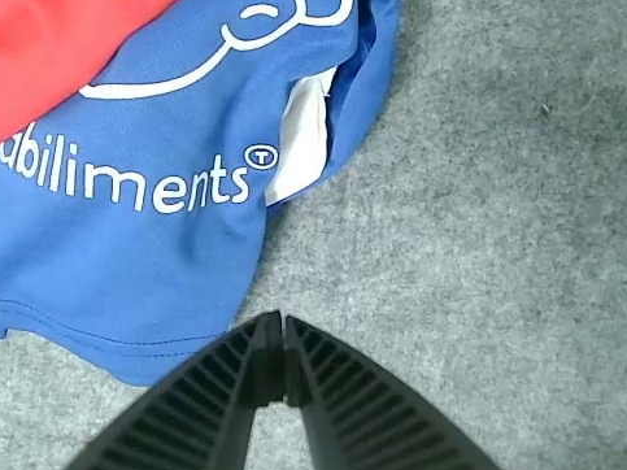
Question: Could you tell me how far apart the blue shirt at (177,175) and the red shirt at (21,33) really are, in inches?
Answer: 2.7

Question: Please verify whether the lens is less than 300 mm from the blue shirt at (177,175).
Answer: Yes

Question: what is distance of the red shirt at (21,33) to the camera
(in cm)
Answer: 19.3

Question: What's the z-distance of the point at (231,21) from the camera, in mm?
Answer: 184

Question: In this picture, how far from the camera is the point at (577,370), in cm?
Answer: 25.4

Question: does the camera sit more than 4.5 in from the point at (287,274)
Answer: Yes

